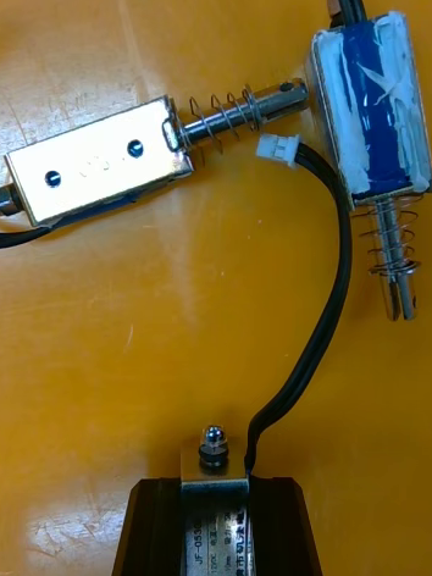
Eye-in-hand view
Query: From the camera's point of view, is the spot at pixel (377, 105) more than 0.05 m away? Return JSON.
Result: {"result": true}
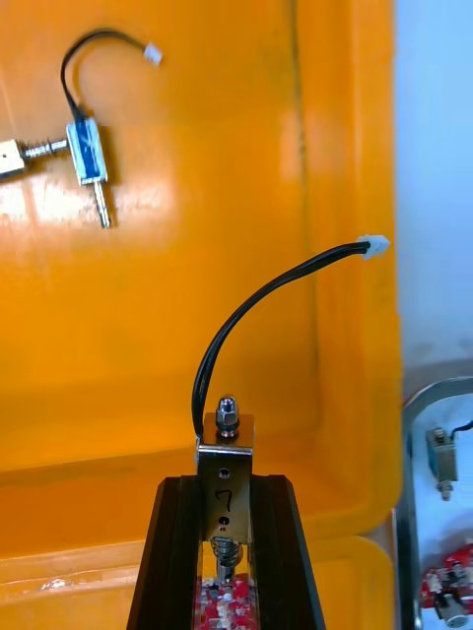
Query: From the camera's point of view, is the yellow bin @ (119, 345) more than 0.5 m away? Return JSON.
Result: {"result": false}
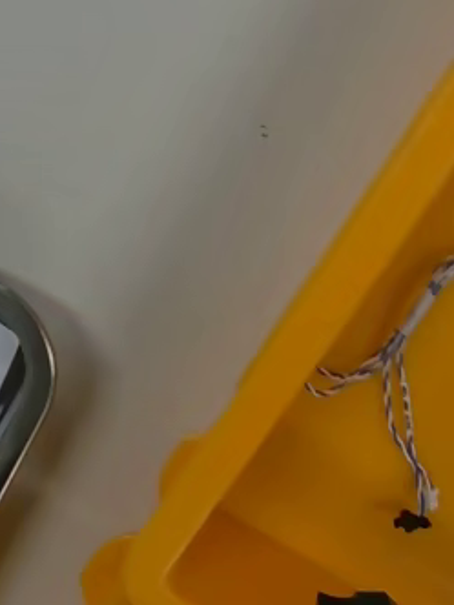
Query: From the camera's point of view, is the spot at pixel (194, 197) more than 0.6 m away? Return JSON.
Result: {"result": false}
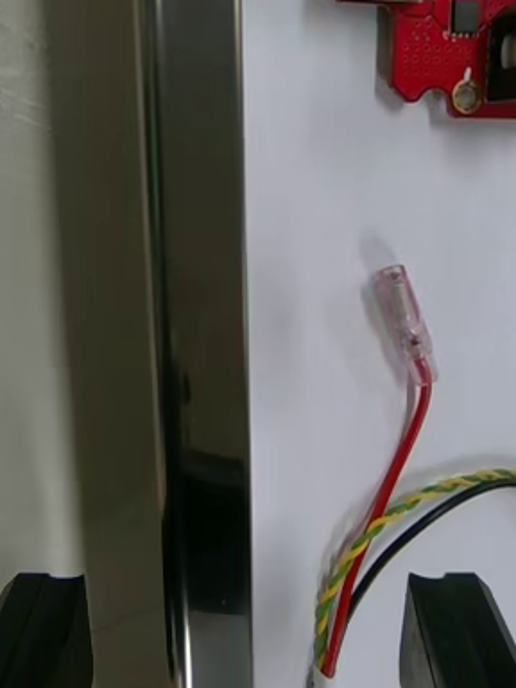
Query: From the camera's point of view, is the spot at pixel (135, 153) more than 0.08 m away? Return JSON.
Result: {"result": true}
